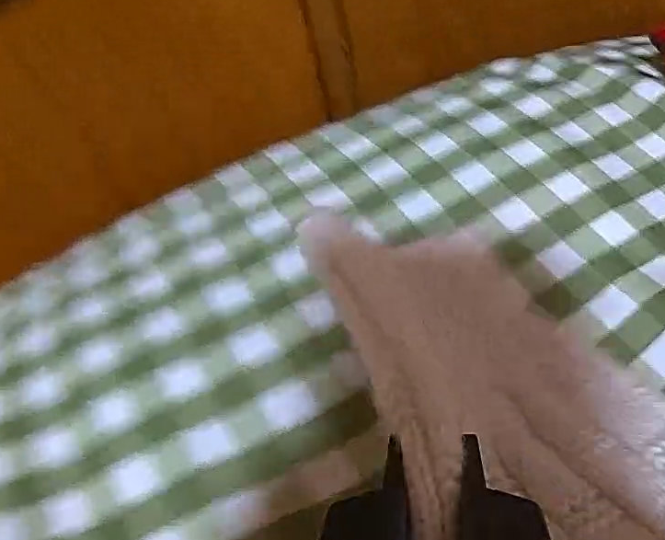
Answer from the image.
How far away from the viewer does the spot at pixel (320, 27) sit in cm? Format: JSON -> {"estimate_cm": 29.7}
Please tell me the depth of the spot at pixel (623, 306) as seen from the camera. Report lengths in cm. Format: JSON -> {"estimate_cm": 16.3}
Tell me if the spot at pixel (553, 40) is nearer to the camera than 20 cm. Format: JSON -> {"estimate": false}
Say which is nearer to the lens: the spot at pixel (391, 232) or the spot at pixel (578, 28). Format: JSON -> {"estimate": "spot at pixel (391, 232)"}
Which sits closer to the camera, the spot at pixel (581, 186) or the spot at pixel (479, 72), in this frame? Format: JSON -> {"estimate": "spot at pixel (581, 186)"}
